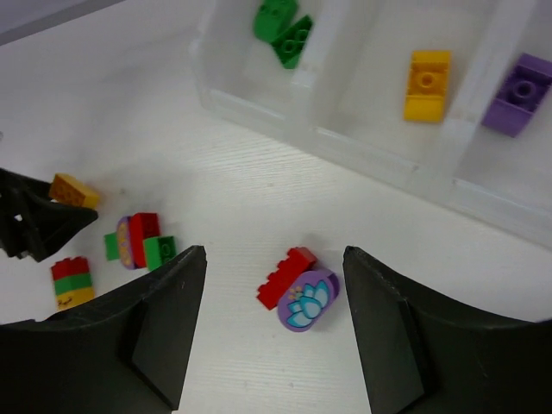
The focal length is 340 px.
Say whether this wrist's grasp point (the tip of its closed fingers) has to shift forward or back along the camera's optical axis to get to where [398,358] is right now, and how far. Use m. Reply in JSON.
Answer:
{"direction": "back", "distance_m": 0.067}

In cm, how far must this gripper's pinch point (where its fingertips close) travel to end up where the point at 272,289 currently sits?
18.4

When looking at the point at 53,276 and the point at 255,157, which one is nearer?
the point at 255,157

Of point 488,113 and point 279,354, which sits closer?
point 488,113

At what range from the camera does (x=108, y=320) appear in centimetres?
6.9

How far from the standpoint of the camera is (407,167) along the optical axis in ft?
0.892

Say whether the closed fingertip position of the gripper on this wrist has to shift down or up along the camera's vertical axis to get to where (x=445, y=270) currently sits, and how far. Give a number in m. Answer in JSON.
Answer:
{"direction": "down", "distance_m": 0.036}

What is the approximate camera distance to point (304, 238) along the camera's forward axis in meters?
0.346

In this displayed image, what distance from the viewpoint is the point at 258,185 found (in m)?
0.366

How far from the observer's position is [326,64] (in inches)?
10.75

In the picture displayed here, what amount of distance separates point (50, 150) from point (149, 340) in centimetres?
50.8

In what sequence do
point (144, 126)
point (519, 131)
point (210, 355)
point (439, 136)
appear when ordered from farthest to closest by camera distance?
point (144, 126) → point (210, 355) → point (519, 131) → point (439, 136)

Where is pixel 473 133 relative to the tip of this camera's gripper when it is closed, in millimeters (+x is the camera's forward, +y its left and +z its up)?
(78, -135, 70)

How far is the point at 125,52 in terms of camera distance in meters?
0.443

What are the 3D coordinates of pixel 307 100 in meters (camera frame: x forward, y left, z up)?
(0.278, -0.028, 0.086)

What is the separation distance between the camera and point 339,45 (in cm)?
27.8

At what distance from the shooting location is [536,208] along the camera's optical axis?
0.792 ft

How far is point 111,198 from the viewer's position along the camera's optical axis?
0.440 meters

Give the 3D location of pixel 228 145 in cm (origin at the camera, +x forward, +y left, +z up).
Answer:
(38.1, 4.9, 6.8)

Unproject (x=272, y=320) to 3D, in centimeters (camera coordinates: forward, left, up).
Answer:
(35.4, 0.0, -12.0)

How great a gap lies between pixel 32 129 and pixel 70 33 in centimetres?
15.2

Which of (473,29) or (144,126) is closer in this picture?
(473,29)

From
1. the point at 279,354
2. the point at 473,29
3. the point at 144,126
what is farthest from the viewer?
the point at 144,126

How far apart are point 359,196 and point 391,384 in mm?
251

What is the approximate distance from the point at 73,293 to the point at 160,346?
39.6 centimetres

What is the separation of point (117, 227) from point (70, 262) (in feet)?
0.313

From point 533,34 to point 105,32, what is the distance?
1.600 feet
